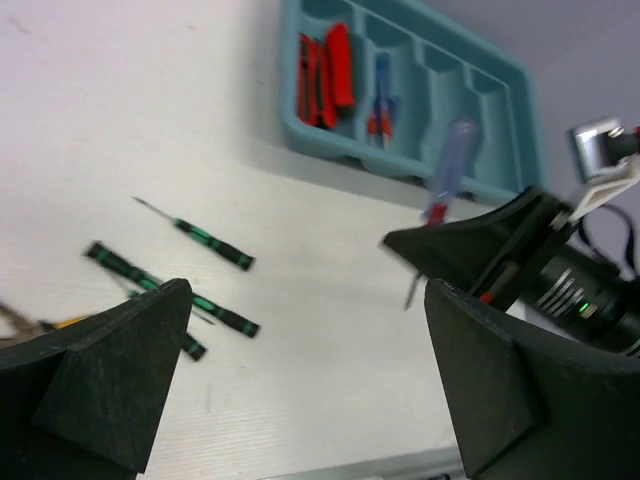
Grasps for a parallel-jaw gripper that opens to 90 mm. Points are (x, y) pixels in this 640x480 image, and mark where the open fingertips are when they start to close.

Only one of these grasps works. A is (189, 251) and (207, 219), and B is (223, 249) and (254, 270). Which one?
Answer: A

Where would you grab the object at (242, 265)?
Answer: [[205, 258], [220, 233]]

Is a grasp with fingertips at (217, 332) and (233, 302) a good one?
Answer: Yes

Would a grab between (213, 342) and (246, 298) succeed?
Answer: Yes

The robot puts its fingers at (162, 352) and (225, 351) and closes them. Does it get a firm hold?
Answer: Yes

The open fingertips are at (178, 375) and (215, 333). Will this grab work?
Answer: Yes

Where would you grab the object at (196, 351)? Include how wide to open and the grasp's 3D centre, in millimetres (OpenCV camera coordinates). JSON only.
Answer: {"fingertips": [[180, 363], [205, 335]], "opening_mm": 37, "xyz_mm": [-136, 109, 408]}

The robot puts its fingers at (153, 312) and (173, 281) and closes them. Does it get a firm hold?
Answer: No

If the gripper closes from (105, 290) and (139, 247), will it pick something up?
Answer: Yes

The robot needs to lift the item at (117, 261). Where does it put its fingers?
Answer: [[106, 282], [131, 252]]

